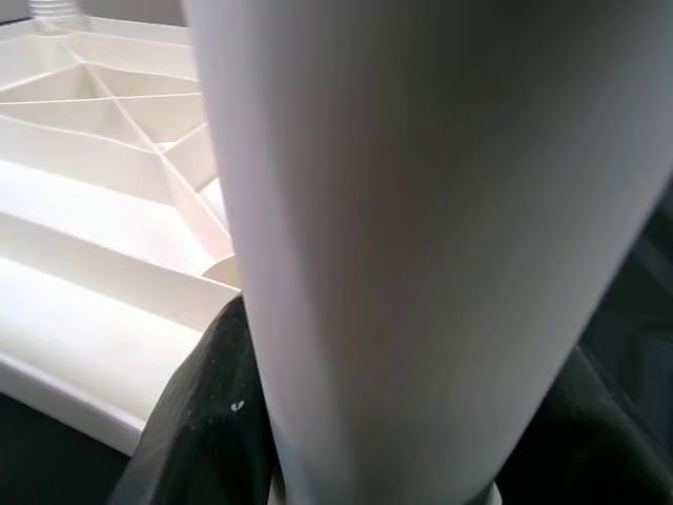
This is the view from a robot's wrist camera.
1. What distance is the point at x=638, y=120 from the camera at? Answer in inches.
1.7 inches, roughly.
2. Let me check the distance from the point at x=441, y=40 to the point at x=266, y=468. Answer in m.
Estimated: 0.061 metres.
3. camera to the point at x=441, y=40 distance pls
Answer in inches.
Its depth is about 1.5 inches.
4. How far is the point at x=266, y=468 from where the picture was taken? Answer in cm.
The camera is 6.3 centimetres from the point at x=266, y=468.
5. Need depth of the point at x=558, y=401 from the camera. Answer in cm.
Close to 5.9 centimetres.
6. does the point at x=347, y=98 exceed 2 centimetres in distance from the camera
yes
